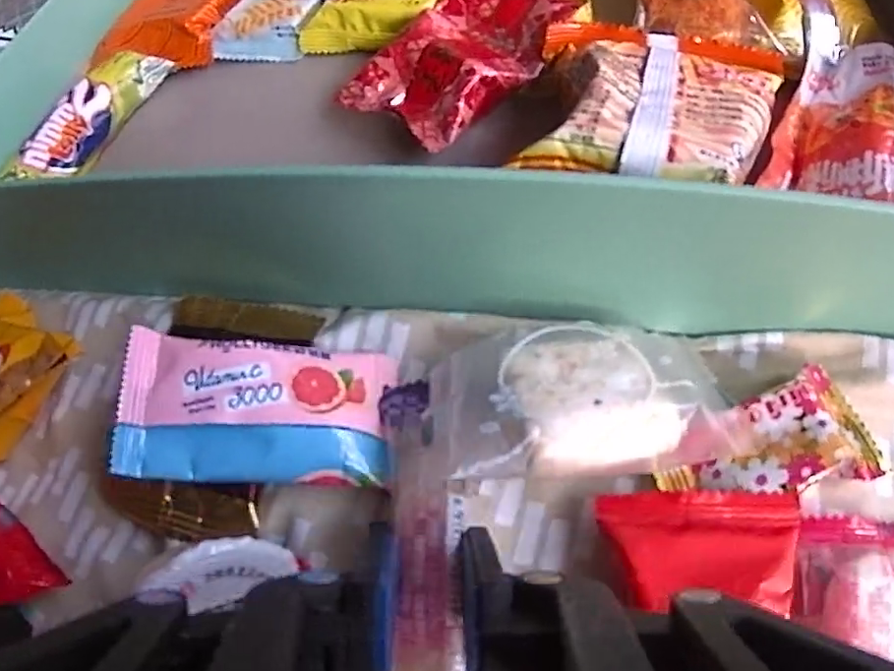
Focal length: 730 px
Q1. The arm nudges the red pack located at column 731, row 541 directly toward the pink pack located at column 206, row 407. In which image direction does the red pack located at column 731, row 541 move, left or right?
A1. Left.

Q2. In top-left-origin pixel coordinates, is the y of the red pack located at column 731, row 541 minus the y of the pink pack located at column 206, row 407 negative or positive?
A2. Positive.

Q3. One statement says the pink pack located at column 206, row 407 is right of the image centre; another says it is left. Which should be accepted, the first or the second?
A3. The second.

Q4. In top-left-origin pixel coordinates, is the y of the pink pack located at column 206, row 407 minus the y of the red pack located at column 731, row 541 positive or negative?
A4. Negative.

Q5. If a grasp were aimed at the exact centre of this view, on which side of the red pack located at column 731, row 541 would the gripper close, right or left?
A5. Left.

